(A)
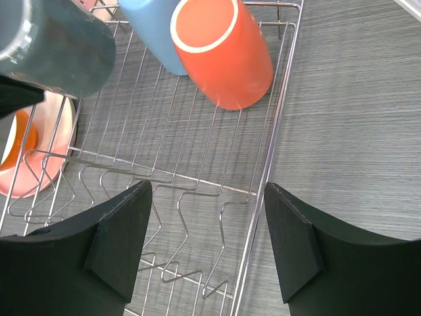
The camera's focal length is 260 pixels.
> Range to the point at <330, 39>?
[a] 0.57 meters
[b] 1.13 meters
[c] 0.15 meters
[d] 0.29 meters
[d]
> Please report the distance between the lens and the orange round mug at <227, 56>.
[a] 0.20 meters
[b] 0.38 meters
[a]
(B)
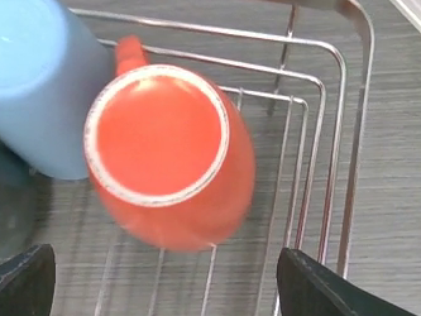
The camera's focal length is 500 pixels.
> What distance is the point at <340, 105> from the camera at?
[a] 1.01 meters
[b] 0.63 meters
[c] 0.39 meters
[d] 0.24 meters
[d]
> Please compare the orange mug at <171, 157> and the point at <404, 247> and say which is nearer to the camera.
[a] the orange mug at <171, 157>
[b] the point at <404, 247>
[a]
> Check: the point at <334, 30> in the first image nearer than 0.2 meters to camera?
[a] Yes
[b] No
[b]
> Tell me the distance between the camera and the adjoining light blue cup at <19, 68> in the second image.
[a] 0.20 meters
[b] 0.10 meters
[a]
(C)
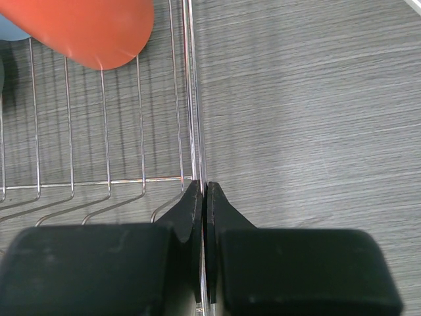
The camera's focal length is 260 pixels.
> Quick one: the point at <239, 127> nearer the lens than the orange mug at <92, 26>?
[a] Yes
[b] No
[b]
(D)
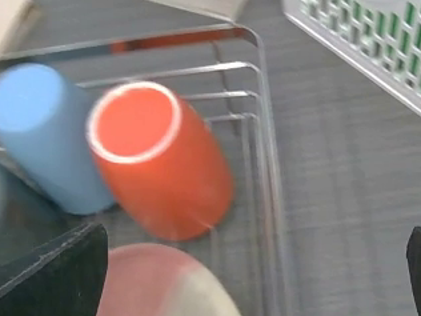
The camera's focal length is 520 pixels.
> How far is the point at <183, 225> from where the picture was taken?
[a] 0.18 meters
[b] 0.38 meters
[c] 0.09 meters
[b]
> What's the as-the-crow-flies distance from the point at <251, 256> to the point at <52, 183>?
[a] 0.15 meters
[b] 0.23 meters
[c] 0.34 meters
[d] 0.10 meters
[a]
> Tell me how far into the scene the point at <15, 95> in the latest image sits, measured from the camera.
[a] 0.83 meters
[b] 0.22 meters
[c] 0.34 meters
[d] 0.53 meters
[c]
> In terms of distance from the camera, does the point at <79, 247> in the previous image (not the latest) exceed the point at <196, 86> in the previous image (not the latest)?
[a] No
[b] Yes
[a]
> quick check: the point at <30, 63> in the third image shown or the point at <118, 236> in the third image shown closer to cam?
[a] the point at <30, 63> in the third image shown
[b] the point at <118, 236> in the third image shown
[b]
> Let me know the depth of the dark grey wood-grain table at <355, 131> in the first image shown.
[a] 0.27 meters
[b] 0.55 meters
[a]
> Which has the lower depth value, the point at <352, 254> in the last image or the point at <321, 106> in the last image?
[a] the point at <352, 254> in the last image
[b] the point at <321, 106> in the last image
[a]
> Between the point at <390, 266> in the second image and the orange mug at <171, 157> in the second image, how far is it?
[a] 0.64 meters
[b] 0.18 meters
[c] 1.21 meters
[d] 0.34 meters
[b]
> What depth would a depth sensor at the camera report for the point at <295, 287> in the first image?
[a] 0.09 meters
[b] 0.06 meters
[a]
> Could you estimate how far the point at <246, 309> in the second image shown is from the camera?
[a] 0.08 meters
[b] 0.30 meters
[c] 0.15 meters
[b]
